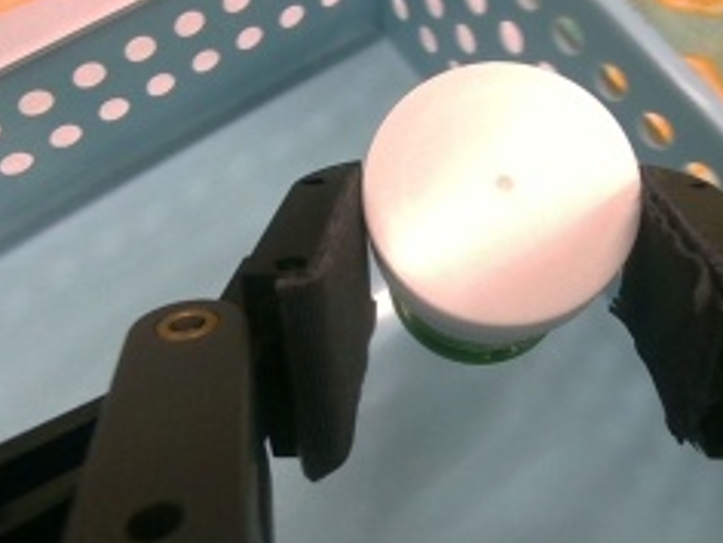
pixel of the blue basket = column 35, row 111
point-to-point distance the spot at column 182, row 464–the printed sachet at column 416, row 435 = Not in view
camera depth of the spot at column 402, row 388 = 19 cm
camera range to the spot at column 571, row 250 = 8 cm
